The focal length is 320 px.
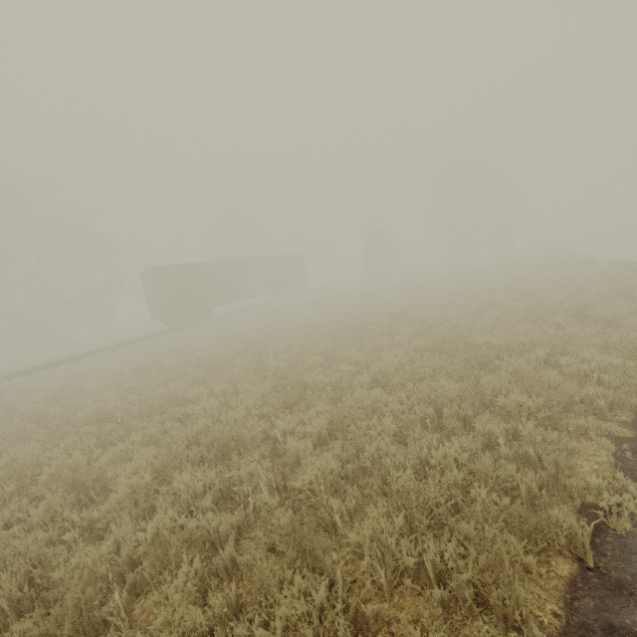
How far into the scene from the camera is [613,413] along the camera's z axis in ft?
16.0

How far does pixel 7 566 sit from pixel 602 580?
20.1ft

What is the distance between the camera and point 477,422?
468 centimetres

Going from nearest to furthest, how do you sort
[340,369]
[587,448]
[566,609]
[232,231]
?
[566,609] → [587,448] → [340,369] → [232,231]

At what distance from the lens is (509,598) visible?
98.8 inches

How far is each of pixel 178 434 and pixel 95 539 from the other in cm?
243

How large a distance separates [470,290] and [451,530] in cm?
1568

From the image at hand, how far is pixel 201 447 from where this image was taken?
5590 mm

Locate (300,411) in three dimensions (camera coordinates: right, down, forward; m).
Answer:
(-0.39, 1.95, 6.67)

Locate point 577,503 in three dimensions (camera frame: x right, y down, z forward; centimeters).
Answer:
(278, 198, 341)

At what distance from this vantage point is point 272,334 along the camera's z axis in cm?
1466

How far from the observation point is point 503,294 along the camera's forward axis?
12703mm

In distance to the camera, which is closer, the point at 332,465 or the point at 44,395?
the point at 332,465

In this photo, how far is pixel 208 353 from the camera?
15.1 metres

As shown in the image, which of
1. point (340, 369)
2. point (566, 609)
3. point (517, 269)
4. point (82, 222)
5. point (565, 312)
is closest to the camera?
point (566, 609)

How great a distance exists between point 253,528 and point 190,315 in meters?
22.7

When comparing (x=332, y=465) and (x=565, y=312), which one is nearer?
(x=332, y=465)

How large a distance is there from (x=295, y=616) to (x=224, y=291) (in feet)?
86.4

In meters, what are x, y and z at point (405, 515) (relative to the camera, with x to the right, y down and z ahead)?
(0.90, 2.03, 3.29)

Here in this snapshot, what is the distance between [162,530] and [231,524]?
0.76m

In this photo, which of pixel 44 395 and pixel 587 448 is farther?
pixel 44 395
